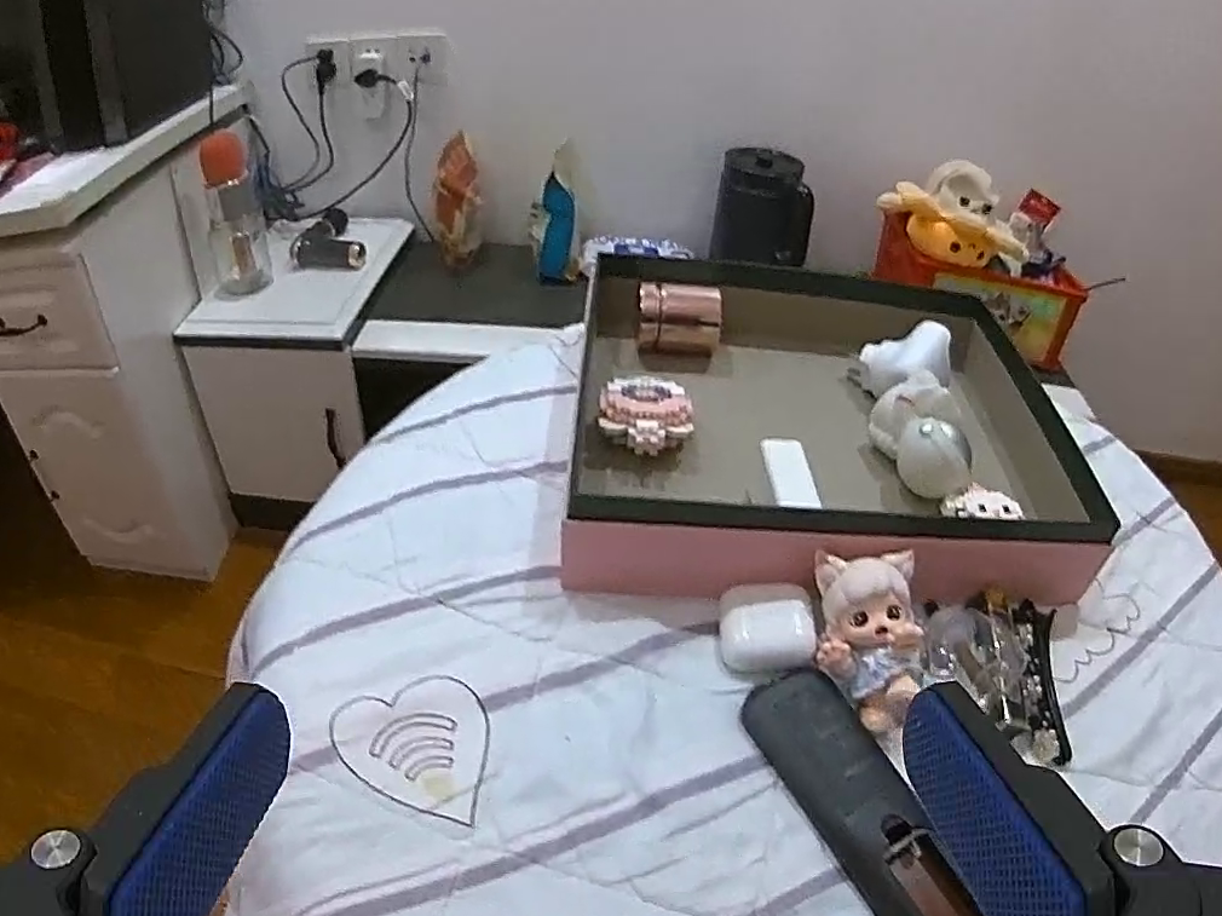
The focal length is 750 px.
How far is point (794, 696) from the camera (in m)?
0.291
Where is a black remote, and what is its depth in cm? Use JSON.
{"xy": [863, 823], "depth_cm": 24.7}
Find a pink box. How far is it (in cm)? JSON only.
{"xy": [681, 553], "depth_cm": 32.6}
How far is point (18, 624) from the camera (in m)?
1.094
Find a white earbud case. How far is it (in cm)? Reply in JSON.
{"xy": [766, 629], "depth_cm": 31.4}
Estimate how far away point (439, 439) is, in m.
0.419
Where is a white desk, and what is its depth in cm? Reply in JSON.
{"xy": [40, 212], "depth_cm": 71.3}
